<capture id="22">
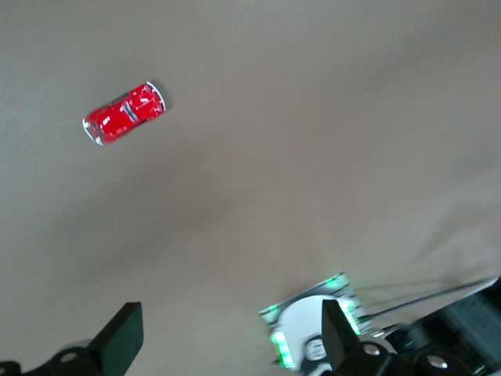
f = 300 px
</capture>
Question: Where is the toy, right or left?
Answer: left

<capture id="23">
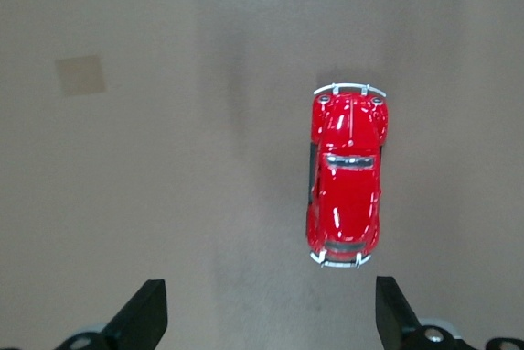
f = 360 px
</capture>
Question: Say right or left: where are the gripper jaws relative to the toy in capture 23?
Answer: left

